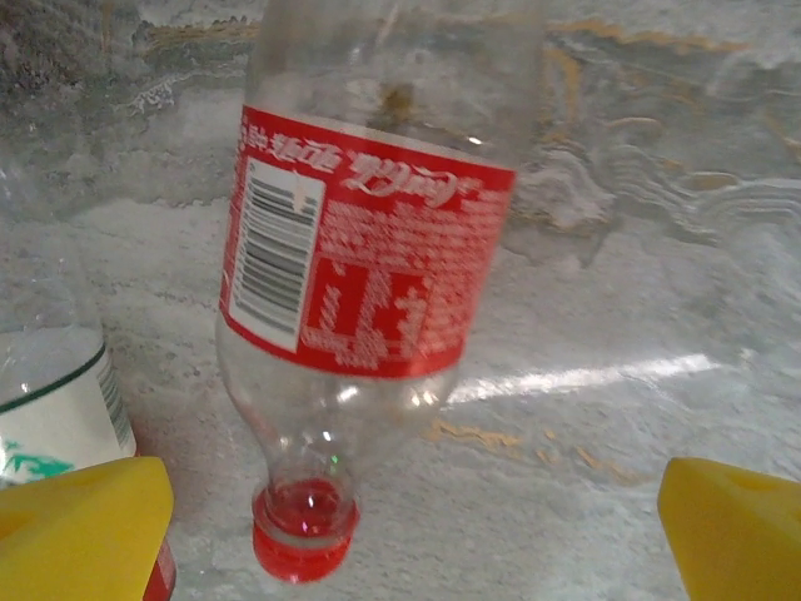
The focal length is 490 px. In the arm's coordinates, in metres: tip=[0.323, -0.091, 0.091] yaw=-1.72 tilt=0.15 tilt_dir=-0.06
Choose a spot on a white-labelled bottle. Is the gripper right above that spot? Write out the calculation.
White-labelled bottle: at (50, 401)
Where the gripper would land: (416, 343)
Offset right in the picture ≈ -0.092 m
Offset up in the picture ≈ 0.001 m
Picture right, in the arm's axes = (cos(yaw), sin(yaw)) = (cos(-1.72), sin(-1.72)) = (-0.149, -0.989)
Picture up, in the arm's axes = (-sin(yaw), cos(yaw)) = (0.989, -0.149)
Move = offset right × picture right + offset up × picture up = -0.092 × (-0.149, -0.989) + 0.001 × (0.989, -0.149) = (0.015, 0.091) m
New position = tip + move = (0.323, -0.091) + (0.015, 0.091) = (0.338, 0.000) m
Distance to move = √(0.015² + 0.091²) = 0.092 m
Lined up (within 0.02 m)? 0.092 ≥ 0.02, so no
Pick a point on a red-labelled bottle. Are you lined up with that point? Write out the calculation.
Red-labelled bottle: at (369, 251)
Where the gripper would land: (416, 343)
Offset right in the picture ≈ -0.009 m
Offset up in the picture ≈ 0.043 m
Picture right, in the arm's axes = (cos(yaw), sin(yaw)) = (cos(-1.72), sin(-1.72)) = (-0.149, -0.989)
Picture up, in the arm's axes = (-sin(yaw), cos(yaw)) = (0.989, -0.149)
Move = offset right × picture right + offset up × picture up = -0.009 × (-0.149, -0.989) + 0.043 × (0.989, -0.149) = (0.044, 0.002) m
New position = tip + move = (0.323, -0.091) + (0.044, 0.002) = (0.367, -0.089) m
Distance to move = √(0.044² + 0.002²) = 0.044 m
Lined up (within 0.02 m)? 0.044 ≥ 0.02, so no
